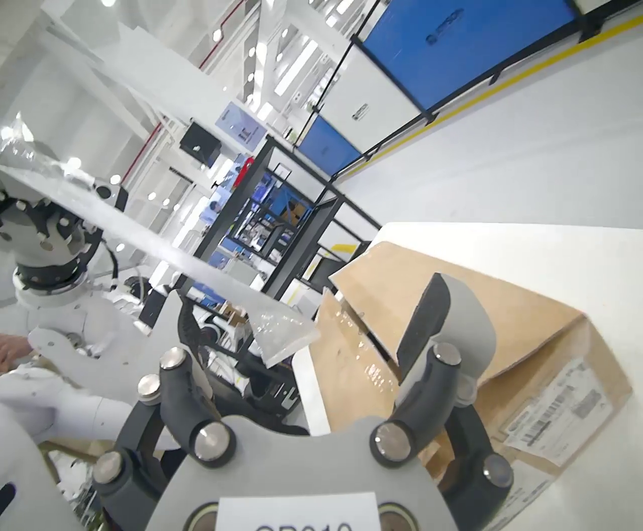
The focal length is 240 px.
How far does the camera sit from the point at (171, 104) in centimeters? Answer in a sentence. That's 335.7cm.
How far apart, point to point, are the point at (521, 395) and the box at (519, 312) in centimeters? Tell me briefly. Just about 6.0cm.
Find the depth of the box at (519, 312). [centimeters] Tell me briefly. 18.3cm.
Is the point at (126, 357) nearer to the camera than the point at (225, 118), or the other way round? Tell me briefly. The point at (126, 357), I think.
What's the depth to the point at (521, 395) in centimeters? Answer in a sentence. It's about 16.1cm away.
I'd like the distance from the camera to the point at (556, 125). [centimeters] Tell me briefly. 114.6cm, roughly.
